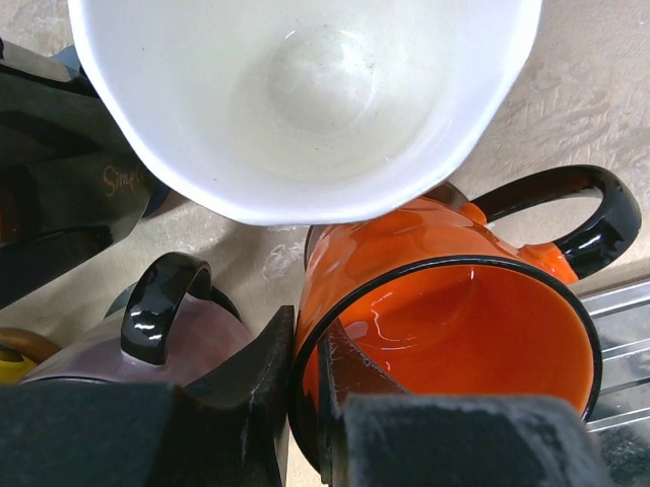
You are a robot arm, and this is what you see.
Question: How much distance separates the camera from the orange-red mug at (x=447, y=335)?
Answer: 17.1 cm or so.

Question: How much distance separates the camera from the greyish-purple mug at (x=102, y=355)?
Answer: 13.1 cm or so.

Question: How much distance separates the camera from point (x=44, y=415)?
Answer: 3.1 cm or so.

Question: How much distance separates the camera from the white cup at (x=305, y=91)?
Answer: 18.2 cm or so.

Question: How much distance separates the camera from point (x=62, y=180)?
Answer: 10.5 cm or so.

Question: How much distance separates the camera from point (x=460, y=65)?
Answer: 9.0 cm or so.

